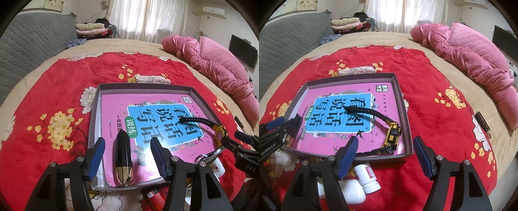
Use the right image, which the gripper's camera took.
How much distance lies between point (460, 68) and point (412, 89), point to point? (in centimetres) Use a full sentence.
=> The 3D distance between point (460, 68) and point (412, 89) comes to 48.9 centimeters.
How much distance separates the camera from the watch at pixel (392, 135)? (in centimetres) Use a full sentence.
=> The camera sees the watch at pixel (392, 135) at a depth of 13.3 centimeters.
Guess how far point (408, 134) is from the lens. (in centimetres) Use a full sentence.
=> Along the camera's viewing axis, point (408, 134) is 15.5 centimeters out.
